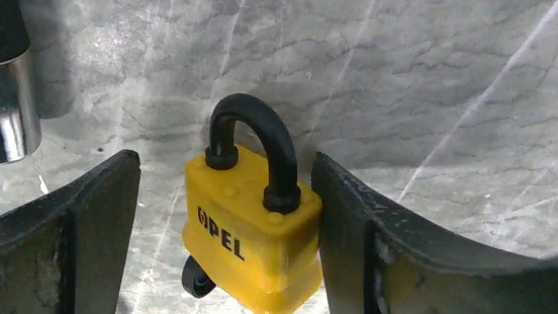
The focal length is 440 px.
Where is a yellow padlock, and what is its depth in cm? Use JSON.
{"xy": [252, 222], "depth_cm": 11.9}
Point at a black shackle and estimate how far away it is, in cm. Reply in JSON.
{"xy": [240, 107], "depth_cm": 12.4}
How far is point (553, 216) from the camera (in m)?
0.147
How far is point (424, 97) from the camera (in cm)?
13.0
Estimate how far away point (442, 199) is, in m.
0.151
